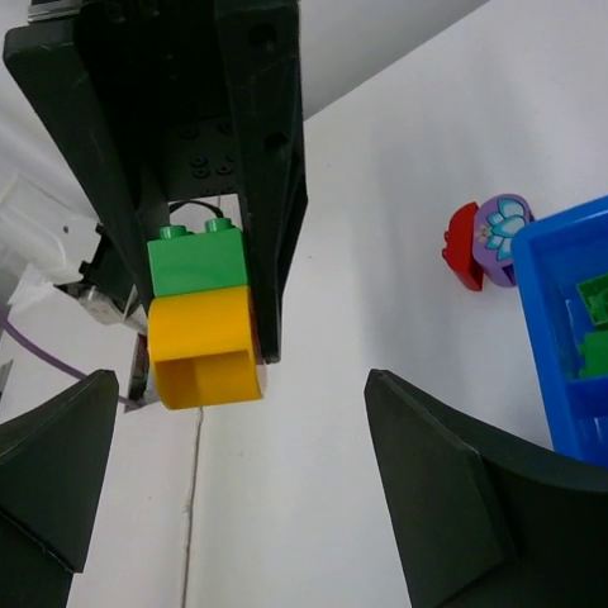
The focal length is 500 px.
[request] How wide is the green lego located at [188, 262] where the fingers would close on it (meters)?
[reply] 0.019 m
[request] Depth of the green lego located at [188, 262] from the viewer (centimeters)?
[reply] 16.9 cm
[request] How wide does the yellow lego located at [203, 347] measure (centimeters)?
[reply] 3.3 cm
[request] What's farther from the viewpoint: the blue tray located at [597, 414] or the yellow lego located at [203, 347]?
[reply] the blue tray
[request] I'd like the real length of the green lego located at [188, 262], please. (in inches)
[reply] 1.3 in
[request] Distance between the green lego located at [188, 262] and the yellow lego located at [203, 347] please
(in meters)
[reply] 0.032 m
